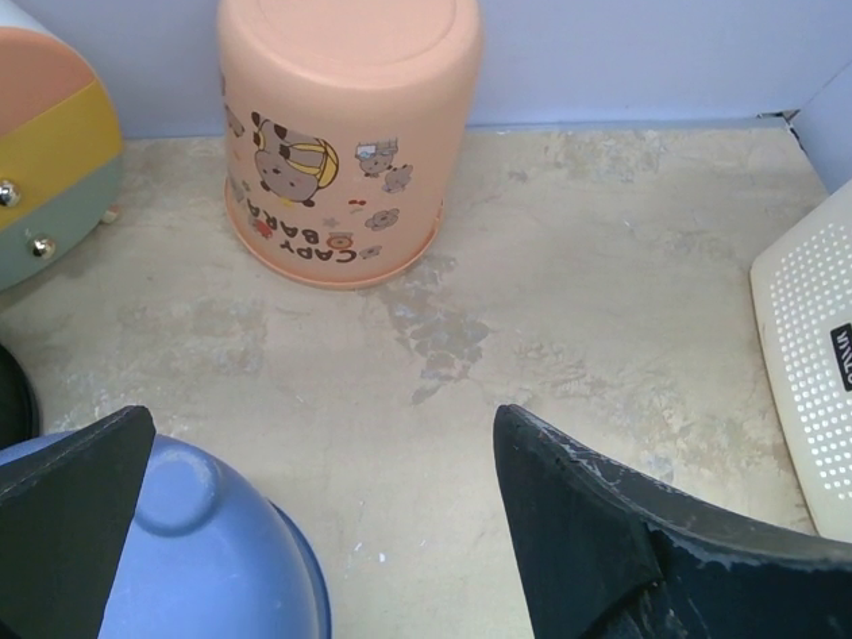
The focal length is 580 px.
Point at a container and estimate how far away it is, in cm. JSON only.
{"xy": [351, 65], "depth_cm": 40.0}
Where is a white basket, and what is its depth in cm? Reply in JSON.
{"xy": [840, 341], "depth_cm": 51.3}
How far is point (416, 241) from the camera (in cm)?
58.1
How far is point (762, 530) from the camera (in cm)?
7.3
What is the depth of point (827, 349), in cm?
52.6
